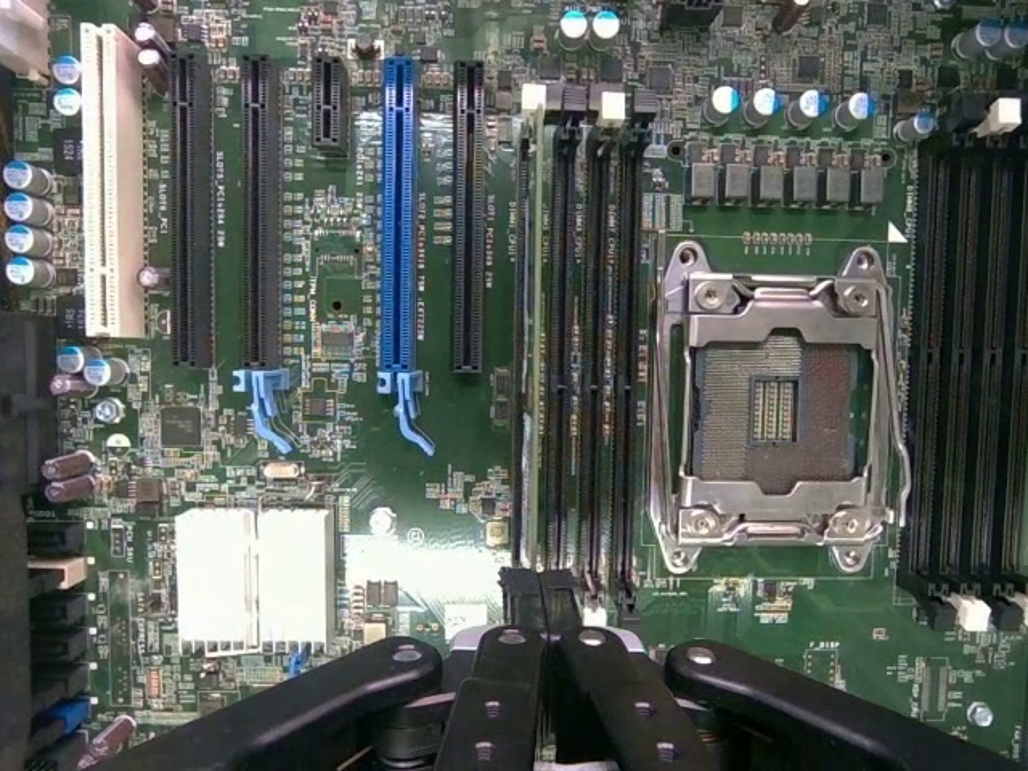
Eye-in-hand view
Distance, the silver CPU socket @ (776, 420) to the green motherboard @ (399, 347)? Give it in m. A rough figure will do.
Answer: 0.12m.
